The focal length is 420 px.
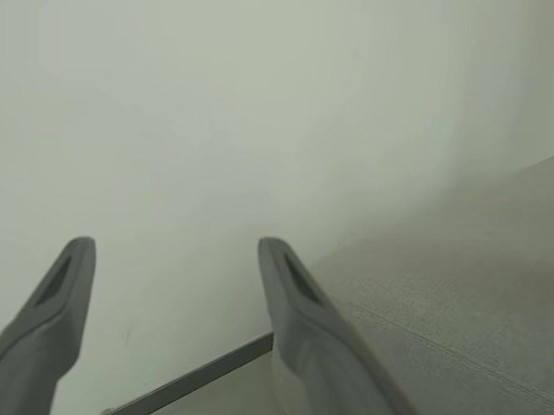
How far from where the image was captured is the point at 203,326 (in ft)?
2.729

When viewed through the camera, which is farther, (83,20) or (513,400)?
(83,20)

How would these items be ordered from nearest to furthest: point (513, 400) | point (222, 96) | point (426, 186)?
point (513, 400)
point (222, 96)
point (426, 186)

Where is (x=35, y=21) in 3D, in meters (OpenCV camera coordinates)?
(-0.319, -0.251, 0.487)

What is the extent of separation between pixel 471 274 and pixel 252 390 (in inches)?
19.91

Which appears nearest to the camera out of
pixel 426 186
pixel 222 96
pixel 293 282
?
pixel 293 282

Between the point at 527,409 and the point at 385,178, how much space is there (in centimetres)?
75.1

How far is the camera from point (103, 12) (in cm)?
54.6

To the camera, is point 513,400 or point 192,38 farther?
point 192,38

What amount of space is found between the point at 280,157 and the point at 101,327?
47.0 cm

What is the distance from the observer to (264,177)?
33.08 inches

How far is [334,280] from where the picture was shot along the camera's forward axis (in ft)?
1.933

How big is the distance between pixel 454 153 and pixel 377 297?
909 millimetres

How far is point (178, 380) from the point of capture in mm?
817

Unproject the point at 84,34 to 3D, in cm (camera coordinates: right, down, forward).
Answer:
(-26.9, -24.8, 53.6)

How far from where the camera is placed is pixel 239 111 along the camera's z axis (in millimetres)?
756

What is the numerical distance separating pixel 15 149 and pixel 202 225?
355 millimetres

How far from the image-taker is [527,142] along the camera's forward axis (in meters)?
1.665

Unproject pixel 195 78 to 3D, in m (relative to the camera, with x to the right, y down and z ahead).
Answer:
(-0.135, -0.217, 0.676)

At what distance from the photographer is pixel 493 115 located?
4.677 ft

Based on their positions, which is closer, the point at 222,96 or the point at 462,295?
the point at 462,295

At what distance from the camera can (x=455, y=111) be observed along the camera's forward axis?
4.145 ft

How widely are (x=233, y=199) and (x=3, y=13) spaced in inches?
19.31
